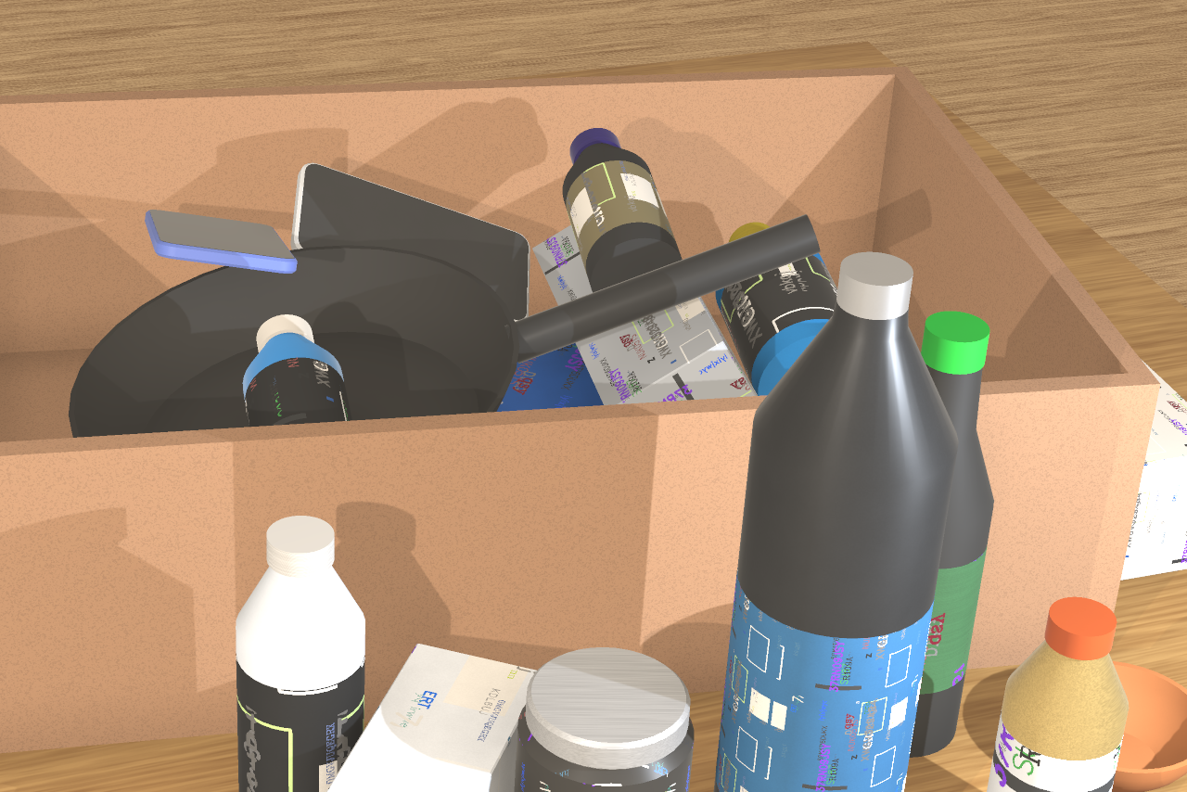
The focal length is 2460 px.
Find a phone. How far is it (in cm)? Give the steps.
Pixel: (218, 241)
Opposite edges: (148, 232), (289, 250)
Span in the image = sqrt((289 - 148)^2 + (250 - 232)^2) = 142 px
True span ≈ 7.6 cm
Depth = focal length * true span / span in the image = 2460 * 7.6 / 142 = 131.7 cm
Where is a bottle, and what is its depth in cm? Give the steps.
Pixel: (1063, 708)
Opposite edges: (1005, 689), (1128, 711)
Span in the image = sqrt((1128 - 1005)^2 + (711 - 689)^2) = 125 px
True span ≈ 5.5 cm
Depth = focal length * true span / span in the image = 2460 * 5.5 / 125 = 108.2 cm
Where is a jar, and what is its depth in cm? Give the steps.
Pixel: (605, 725)
Opposite edges: (518, 719), (690, 719)
Span in the image = 690 - 518 = 172 px
True span ≈ 7.7 cm
Depth = focal length * true span / span in the image = 2460 * 7.7 / 172 = 110.1 cm
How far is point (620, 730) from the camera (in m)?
1.083
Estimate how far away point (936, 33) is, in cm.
409.3
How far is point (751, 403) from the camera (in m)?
1.192
